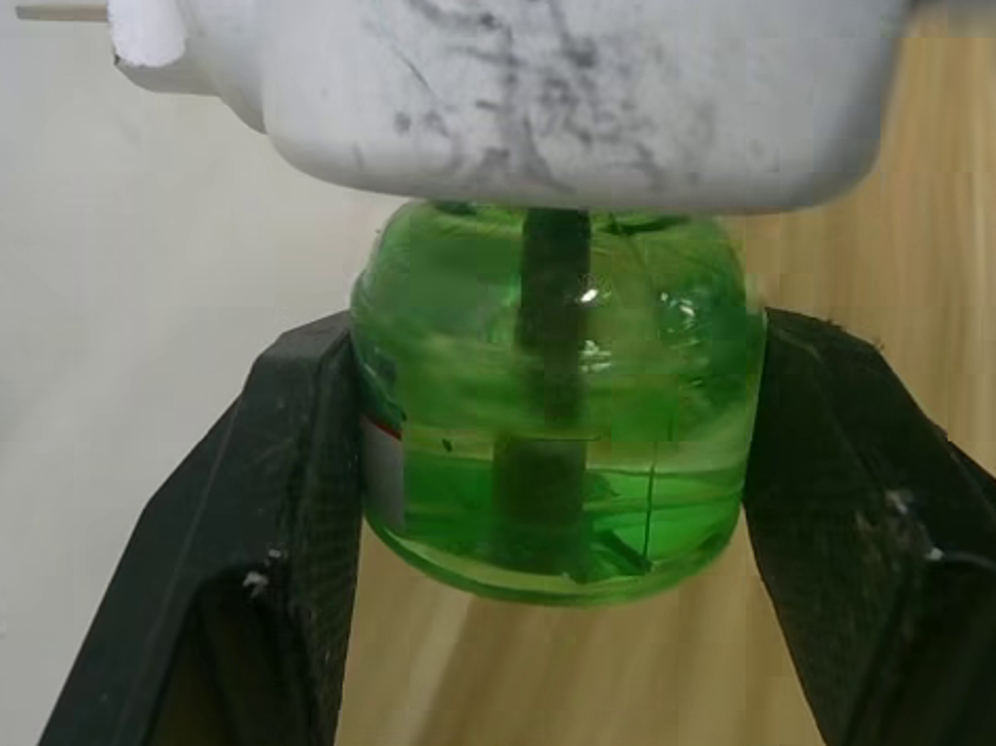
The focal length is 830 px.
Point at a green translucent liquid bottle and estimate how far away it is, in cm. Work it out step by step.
Position in the image: (564, 362)
Opposite edges: (364, 395), (752, 419)
Apparent span = √((752 - 364)² + (419 - 395)²) = 389 px
Real span ≈ 3.6 cm
Distance = focal length · real span / apparent span = 830 · 3.6 / 389 = 7.7 cm
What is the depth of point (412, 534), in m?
0.078
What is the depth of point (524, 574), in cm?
7.8
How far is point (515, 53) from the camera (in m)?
0.055
